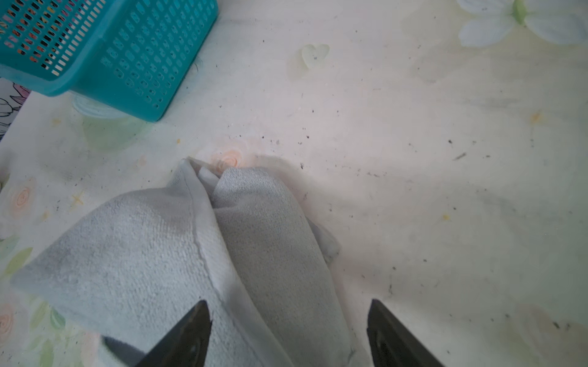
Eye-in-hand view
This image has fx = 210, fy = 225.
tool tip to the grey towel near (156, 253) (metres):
0.080
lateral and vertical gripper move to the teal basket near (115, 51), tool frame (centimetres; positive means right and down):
[-16.6, -11.4]
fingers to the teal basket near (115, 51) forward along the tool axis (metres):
0.179
